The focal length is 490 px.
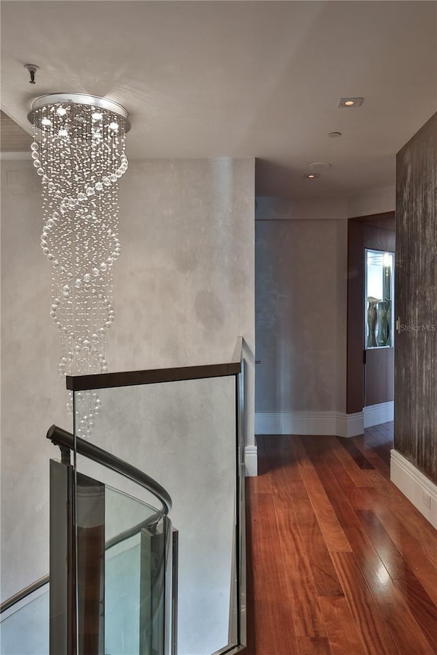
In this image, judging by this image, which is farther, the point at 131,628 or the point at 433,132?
the point at 433,132

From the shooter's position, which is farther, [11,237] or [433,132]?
[11,237]

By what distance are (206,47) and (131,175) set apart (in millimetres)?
1998

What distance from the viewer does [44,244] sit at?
13.0 ft

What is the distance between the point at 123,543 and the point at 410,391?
8.71 ft

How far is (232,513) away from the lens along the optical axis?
7.25 feet

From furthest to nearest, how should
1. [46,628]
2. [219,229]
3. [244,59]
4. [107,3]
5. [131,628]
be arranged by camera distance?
[219,229] > [46,628] > [244,59] > [107,3] > [131,628]

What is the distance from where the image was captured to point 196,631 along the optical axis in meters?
2.25

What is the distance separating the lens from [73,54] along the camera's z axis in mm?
2404

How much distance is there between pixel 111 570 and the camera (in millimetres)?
1415

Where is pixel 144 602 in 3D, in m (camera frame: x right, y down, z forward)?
(-0.25, 0.93, 1.65)

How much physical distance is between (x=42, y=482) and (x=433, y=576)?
323 centimetres

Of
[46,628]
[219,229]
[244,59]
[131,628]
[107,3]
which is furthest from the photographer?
[219,229]

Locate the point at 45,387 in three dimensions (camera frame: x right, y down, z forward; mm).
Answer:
(-1507, 520, 4246)

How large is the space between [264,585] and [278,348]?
3345 millimetres

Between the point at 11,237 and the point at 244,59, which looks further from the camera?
the point at 11,237

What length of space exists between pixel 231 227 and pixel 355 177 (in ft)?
4.62

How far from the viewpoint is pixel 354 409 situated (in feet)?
18.0

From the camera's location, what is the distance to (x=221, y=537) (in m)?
2.15

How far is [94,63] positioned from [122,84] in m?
0.25

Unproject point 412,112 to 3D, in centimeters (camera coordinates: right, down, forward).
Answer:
(123, -136, 308)

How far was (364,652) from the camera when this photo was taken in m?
1.94

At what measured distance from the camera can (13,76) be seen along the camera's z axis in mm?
2627
